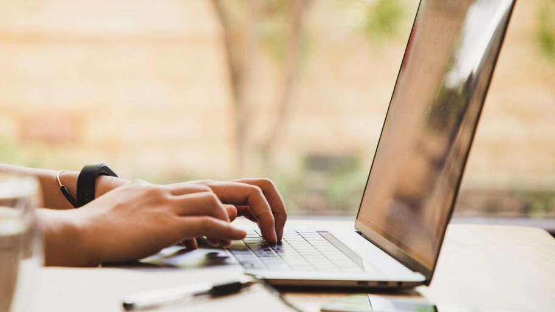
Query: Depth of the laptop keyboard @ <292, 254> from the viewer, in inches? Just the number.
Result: 25.2
